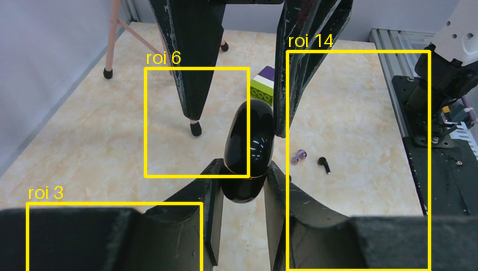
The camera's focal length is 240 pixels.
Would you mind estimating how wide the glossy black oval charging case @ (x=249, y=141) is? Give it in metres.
Approximately 0.022 meters
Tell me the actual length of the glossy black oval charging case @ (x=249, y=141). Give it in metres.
Approximately 0.054 meters
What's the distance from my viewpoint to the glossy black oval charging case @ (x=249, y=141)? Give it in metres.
Approximately 0.110 meters
